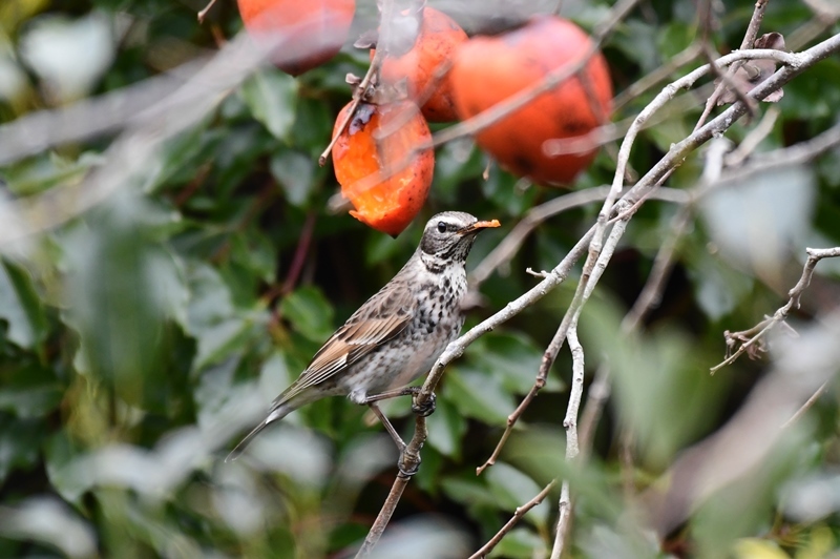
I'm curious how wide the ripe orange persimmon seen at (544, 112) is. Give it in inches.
I'd say 3.1 in.
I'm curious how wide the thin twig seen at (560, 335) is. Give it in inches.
I'd say 0.2 in.
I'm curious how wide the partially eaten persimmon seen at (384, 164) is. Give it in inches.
I'd say 2.3 in.
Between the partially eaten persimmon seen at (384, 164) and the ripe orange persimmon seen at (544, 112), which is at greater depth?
The partially eaten persimmon is farther.
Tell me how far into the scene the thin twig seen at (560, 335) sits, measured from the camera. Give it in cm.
I'd estimate 89.2 cm.
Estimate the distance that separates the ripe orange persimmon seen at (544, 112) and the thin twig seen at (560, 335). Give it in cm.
About 17.5 cm apart.
